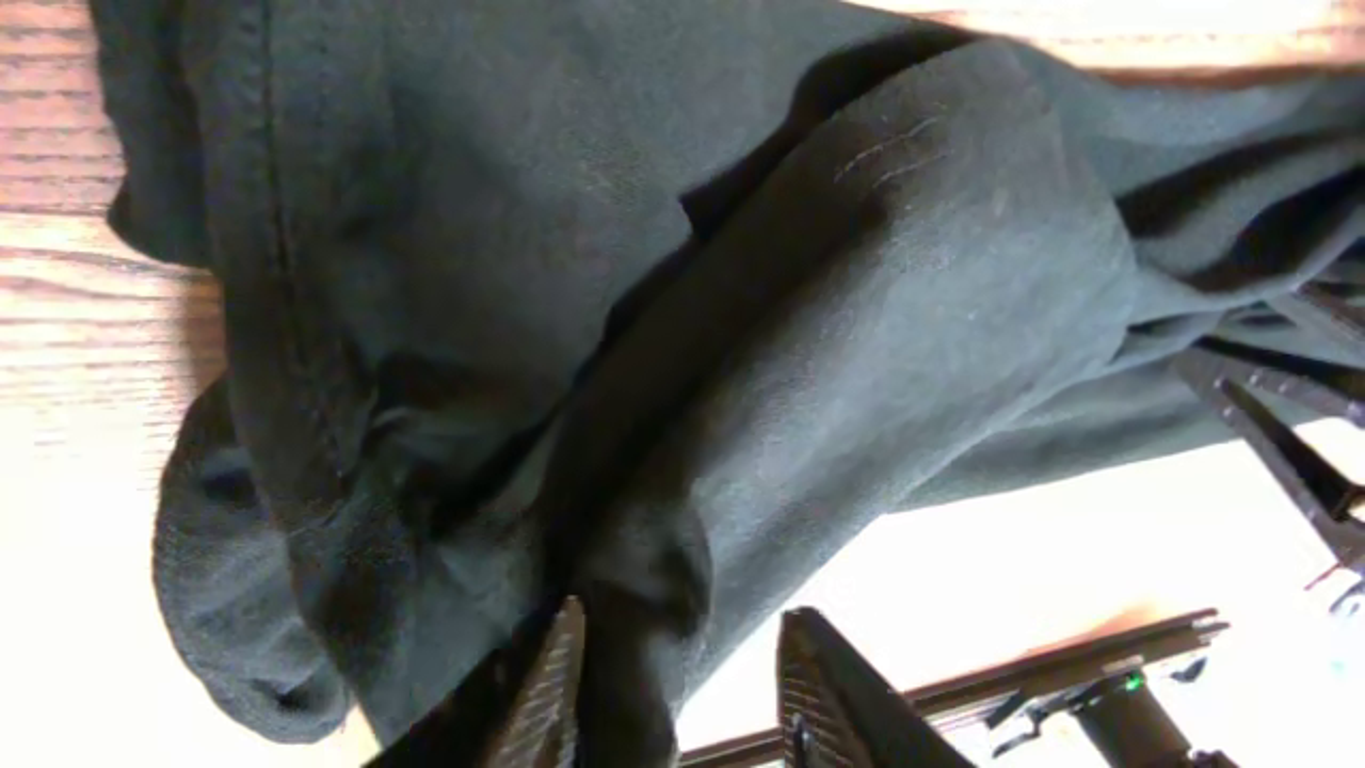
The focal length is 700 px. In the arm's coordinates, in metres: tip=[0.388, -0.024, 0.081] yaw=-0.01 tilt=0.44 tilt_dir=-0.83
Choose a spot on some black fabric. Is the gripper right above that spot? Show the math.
Black fabric: pixel (721, 276)
Going straight down, the gripper lands at: (585, 346)
Error right in the image ≈ 0.027 m
Error up in the image ≈ 0.013 m
Image right, in the arm's axes = (cos(yaw), sin(yaw)) = (cos(-0.01), sin(-0.01)) = (1.000, -0.010)
Image up, in the arm's axes = (-sin(yaw), cos(yaw)) = (0.010, 1.000)
Move = error right × image right + error up × image up = 0.027 × (1.000, -0.010) + 0.013 × (0.010, 1.000) = (0.027, 0.013) m
Goal = tip + move = (0.388, -0.024) + (0.027, 0.013) = (0.415, -0.011) m
Length of the move = √(0.027² + 0.013²) = 0.030 m
Lined up (within 0.02 m)? 0.030 ≥ 0.02, so no
